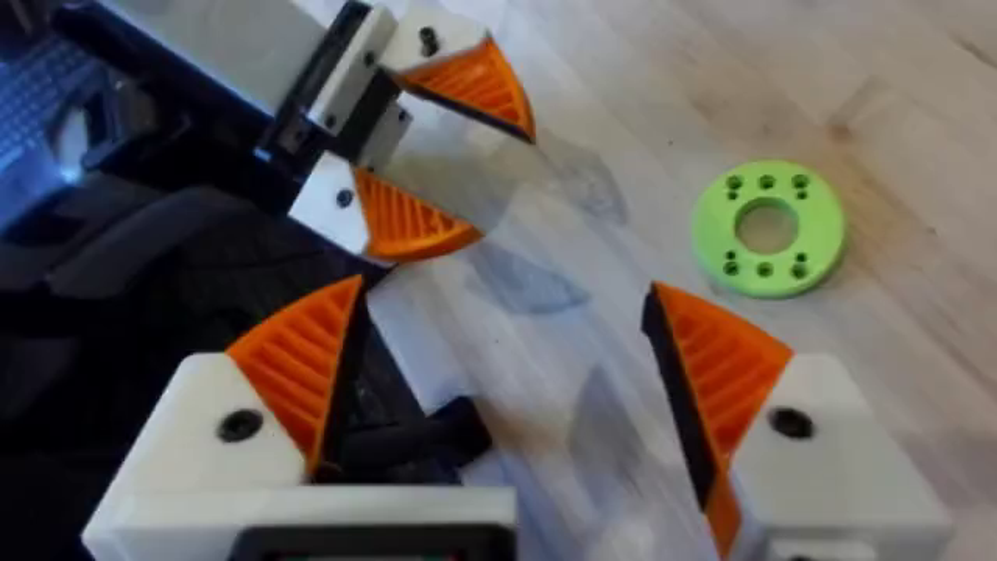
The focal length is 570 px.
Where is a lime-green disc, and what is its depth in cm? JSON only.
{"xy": [764, 184], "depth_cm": 37.4}
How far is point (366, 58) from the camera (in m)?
0.303
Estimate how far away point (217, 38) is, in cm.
27.2
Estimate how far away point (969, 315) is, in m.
0.323
